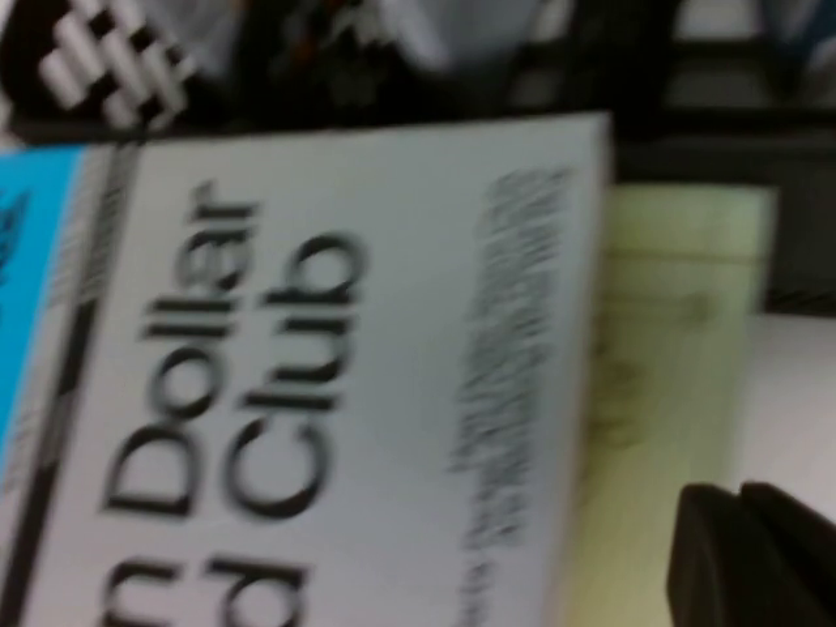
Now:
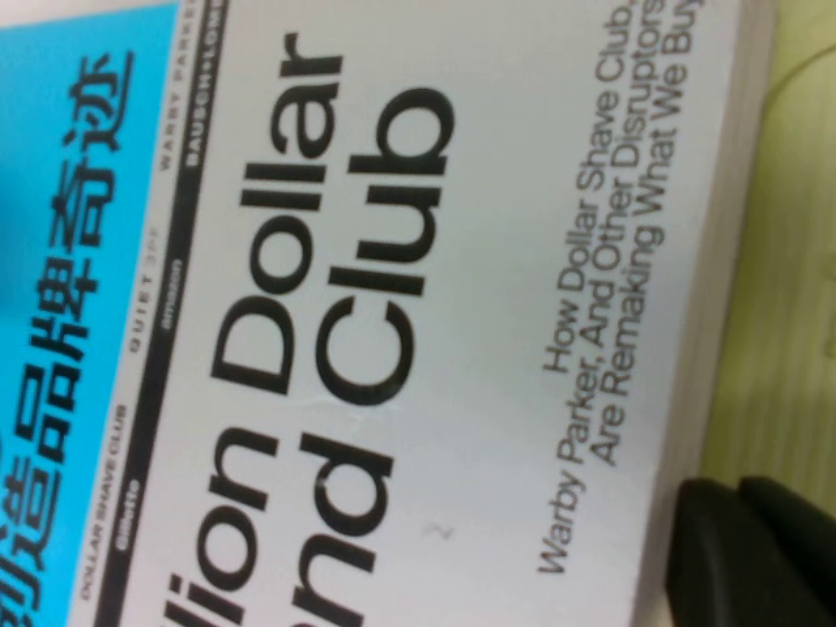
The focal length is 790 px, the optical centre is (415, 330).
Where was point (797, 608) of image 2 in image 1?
on the gripper
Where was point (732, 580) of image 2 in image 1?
on the gripper
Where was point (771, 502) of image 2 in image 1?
on the gripper
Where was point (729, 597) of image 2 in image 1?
on the gripper
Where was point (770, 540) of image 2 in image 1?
on the gripper
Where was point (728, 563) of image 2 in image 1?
on the gripper
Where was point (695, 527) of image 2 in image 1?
on the gripper
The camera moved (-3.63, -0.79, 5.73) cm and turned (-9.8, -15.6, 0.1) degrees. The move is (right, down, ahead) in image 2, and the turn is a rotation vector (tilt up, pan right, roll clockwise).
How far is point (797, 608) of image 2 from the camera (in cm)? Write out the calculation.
Same point in image 1: it moves with the camera, so can't triangulate
Estimated depth ≈ 8.1 cm
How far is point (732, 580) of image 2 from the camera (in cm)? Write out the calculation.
Same point in image 1: it moves with the camera, so can't triangulate
Estimated depth ≈ 8.7 cm
